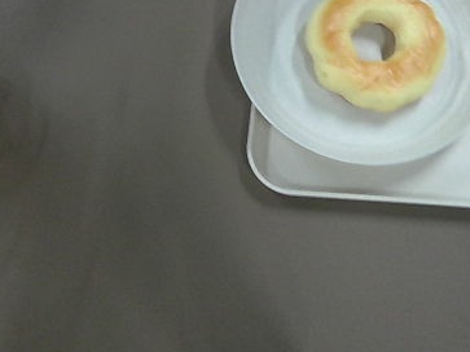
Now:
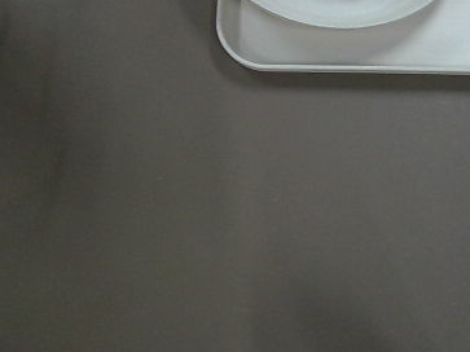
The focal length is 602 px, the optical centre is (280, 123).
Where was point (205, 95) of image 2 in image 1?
[233, 215]
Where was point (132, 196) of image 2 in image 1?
[161, 314]
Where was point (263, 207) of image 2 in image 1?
[285, 333]
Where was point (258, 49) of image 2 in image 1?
[284, 172]
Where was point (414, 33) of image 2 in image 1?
[435, 163]
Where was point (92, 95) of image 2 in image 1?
[126, 210]
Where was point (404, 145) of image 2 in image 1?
[421, 277]
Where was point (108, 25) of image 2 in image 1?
[143, 139]
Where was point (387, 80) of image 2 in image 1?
[407, 210]
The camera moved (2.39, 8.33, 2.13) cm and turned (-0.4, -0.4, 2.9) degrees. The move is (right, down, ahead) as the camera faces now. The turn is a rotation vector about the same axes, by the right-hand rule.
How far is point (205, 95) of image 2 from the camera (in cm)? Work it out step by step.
Same point in image 1: (233, 215)
Lens distortion: small
Without the rotation = (233, 215) rotated by (0.4, 0.4, -2.9) degrees = (242, 213)
Shift in y = 213 - 95 = 118 px
Pixels from centre = 213 - 123 = 90 px
Depth = (focal length × move down - pixels from centre × move ahead) / shift = (602 × 8.33 - 90 × 2.13) / 118 = (5014.66 - 191.7) / 118 = 4822.96 / 118 = 40.9 cm
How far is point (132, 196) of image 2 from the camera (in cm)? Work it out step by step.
Same point in image 1: (161, 314)
Lens distortion: small
Without the rotation = (161, 314) rotated by (0.4, 0.4, -2.9) degrees = (175, 315)
Shift in y = 315 - 196 = 119 px
Pixels from centre = 315 - 123 = 192 px
Depth = (focal length × move down - pixels from centre × move ahead) / shift = (602 × 8.33 - 192 × 2.13) / 119 = (5014.66 - 408.96) / 119 = 4605.7 / 119 = 38.7 cm
